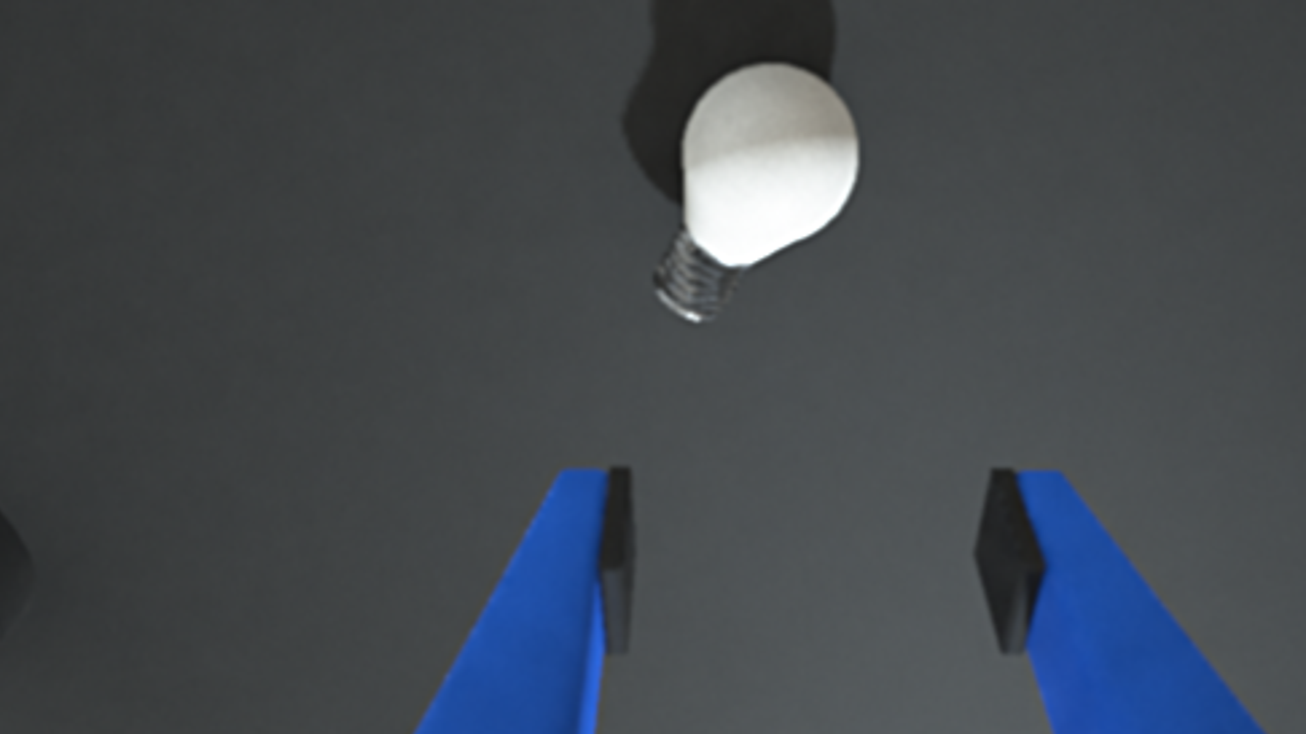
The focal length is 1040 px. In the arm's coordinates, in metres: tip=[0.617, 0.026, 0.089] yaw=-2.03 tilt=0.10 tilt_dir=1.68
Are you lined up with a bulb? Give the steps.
Bulb: pixel (753, 181)
Where the gripper would land: (814, 202)
Offset right in the picture ≈ -0.009 m
Offset up in the picture ≈ 0.005 m
Picture right, in the arm's axes = (cos(yaw), sin(yaw)) = (cos(-2.03), sin(-2.03)) = (-0.443, -0.896)
Picture up, in the arm's axes = (-sin(yaw), cos(yaw)) = (0.896, -0.443)
Move = offset right * picture right + offset up * picture up = -0.009 * (-0.443, -0.896) + 0.005 * (0.896, -0.443) = (0.008, 0.006) m
New position = tip + move = (0.617, 0.026) + (0.008, 0.006) = (0.625, 0.032) m
Distance to move = sqrt(0.008^2 + 0.006^2) = 0.010 m
Lined up (within 0.02 m)? 0.010 < 0.02, so yes
